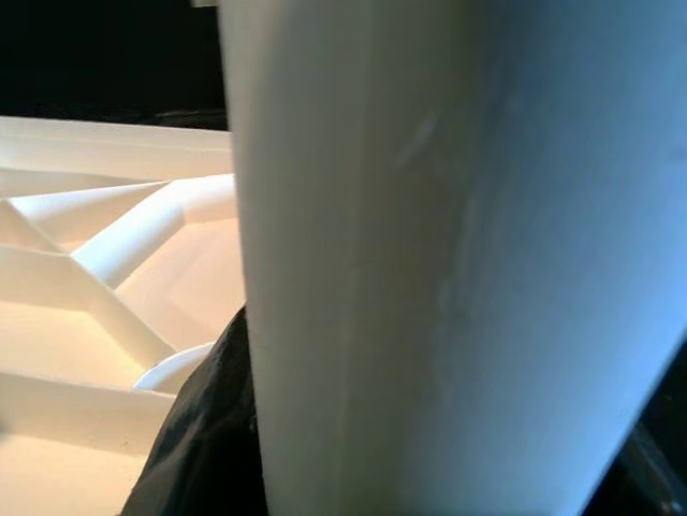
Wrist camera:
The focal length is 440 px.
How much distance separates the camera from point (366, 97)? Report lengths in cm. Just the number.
4.1

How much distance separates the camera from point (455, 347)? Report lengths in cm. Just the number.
5.0

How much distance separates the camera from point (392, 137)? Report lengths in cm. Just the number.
4.1

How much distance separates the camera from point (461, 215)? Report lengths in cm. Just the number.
4.3

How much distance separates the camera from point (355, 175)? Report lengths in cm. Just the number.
4.4

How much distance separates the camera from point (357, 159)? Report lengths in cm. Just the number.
4.3

